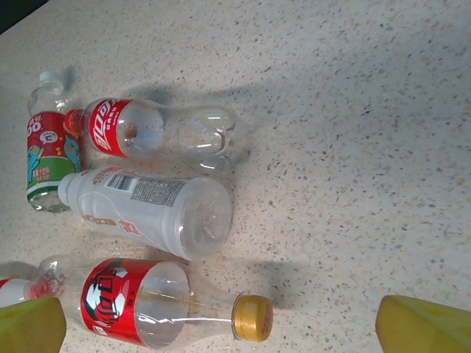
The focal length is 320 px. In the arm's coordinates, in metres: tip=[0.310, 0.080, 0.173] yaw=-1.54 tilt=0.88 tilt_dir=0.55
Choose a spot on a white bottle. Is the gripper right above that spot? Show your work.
White bottle: pixel (177, 216)
Where the gripper would land: (335, 296)
Offset right in the picture ≈ -0.089 m
Offset up in the picture ≈ 0.057 m
Picture right, in the arm's axes = (cos(yaw), sin(yaw)) = (cos(-1.54), sin(-1.54)) = (0.031, -1.000)
Picture up, in the arm's axes = (-sin(yaw), cos(yaw)) = (1.000, 0.031)
Move = offset right * picture right + offset up * picture up = -0.089 * (0.031, -1.000) + 0.057 * (1.000, 0.031) = (0.054, 0.091) m
Target = tip + move = (0.310, 0.080) + (0.054, 0.091) = (0.364, 0.171) m
Distance to move = sqrt(0.054^2 + 0.091^2) = 0.106 m
Lined up (within 0.02 m)? 0.106 >= 0.02, so no
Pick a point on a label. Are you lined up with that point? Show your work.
Label: pixel (112, 285)
Where the gripper would land: (335, 296)
Offset right in the picture ≈ -0.156 m
Offset up in the picture ≈ 0.010 m
Picture right, in the arm's axes = (cos(yaw), sin(yaw)) = (cos(-1.54), sin(-1.54)) = (0.031, -1.000)
Picture up, in the arm's axes = (-sin(yaw), cos(yaw)) = (1.000, 0.031)
Move = offset right * picture right + offset up * picture up = -0.156 * (0.031, -1.000) + 0.010 * (1.000, 0.031) = (0.005, 0.156) m
Target = tip + move = (0.310, 0.080) + (0.005, 0.156) = (0.315, 0.236) m
Distance to move = sqrt(0.005^2 + 0.156^2) = 0.156 m
Lined up (within 0.02 m)? 0.156 >= 0.02, so no
